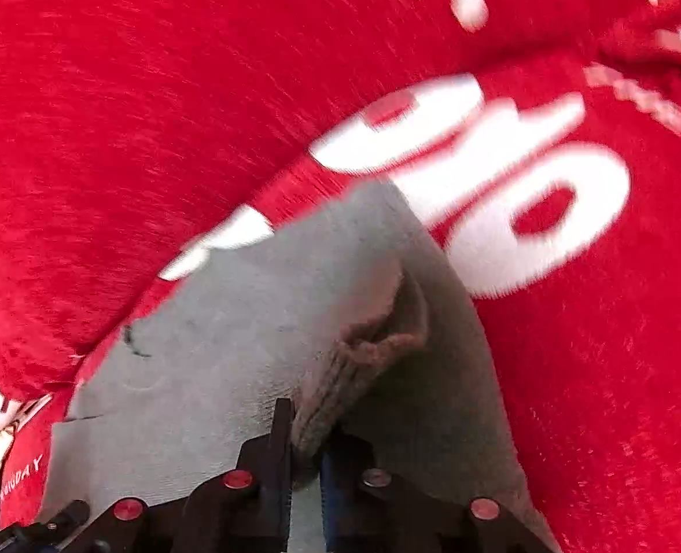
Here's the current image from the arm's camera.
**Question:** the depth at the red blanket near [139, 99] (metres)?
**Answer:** 0.185 metres

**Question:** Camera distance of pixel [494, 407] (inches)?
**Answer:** 4.1 inches

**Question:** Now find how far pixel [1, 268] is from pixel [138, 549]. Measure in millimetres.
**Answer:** 359 millimetres

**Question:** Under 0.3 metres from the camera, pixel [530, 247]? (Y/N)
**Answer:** Y

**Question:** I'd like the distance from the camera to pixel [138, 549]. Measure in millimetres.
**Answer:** 48 millimetres

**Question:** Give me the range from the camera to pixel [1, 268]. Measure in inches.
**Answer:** 9.3 inches

